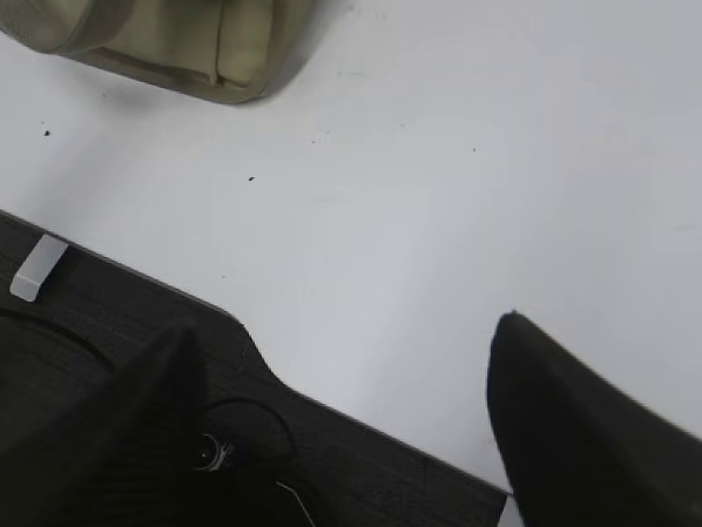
Q1. How far are the spot at <689, 203> and the bag at pixel <153, 44> from each other in centimetres? Tell me briefly.
A1. I'd say 34.1 cm.

Q2. Could you estimate how far the bag at pixel <153, 44> is from the camera in centimetres? Tell me briefly.
A2. Roughly 35.8 cm from the viewpoint.

Q3. need distance the spot at <518, 245> to the spot at <515, 189>
In centimetres, please. Tell me briefly.
A3. I get 3.7 cm.

Q4. So is the spot at <175, 181> further from the camera than 20 cm, would you say? Yes or no?
A4. yes

Q5. Which of these is closer to the viewer: the spot at <657, 491> or the spot at <518, 245>? Tell me briefly.
A5. The closer one is the spot at <657, 491>.

Q6. What depth would a depth sensor at the camera report for the spot at <689, 203> in centimetres? Tell me briefly.
A6. Roughly 34.5 cm from the viewpoint.

Q7. Estimate the camera's range to the spot at <264, 453>. In centimetres, please. Tell me briefly.
A7. I'd say 102.4 cm.

Q8. Judging from the image, how far is the spot at <264, 453> from the spot at <209, 137> in centimetres? Tell me briefly.
A8. Around 76.9 cm.

